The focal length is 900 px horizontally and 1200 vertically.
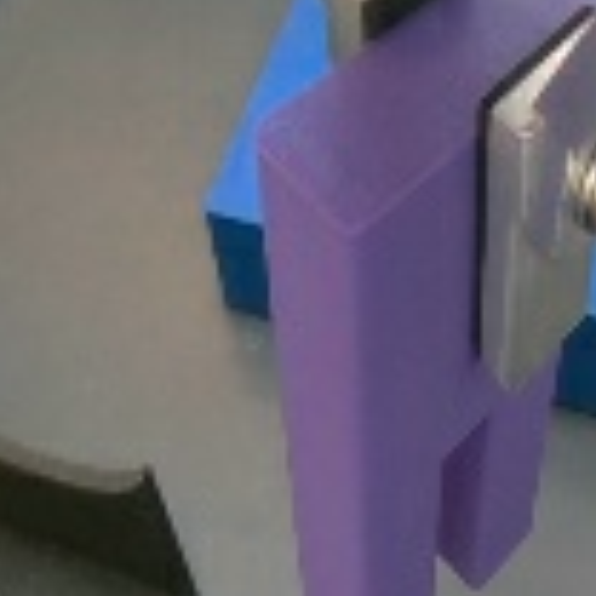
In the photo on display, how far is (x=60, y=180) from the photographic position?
1.651 ft

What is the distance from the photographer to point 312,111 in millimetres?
129

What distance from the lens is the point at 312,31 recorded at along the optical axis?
1.508 feet

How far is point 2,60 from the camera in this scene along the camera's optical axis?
22.04 inches

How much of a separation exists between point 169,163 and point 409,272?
38.6cm

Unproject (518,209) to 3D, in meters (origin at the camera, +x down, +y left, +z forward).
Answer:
(-0.009, -0.030, 0.122)

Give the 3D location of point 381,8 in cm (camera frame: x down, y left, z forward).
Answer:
(-3.1, -1.2, 13.4)

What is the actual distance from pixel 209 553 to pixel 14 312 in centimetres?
14.9

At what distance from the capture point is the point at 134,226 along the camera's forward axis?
1.573 ft

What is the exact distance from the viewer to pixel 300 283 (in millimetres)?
130

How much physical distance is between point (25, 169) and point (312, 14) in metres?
0.168

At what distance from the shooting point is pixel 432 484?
0.156m

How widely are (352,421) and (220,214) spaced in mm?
276

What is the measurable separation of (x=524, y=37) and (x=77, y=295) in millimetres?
361

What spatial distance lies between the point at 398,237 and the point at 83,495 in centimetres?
24.1

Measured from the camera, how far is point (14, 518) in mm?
378

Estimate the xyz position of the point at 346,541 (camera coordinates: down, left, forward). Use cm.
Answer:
(3.2, -0.8, 15.3)

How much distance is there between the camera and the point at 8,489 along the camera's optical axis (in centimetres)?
36.1

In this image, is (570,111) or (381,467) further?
(381,467)
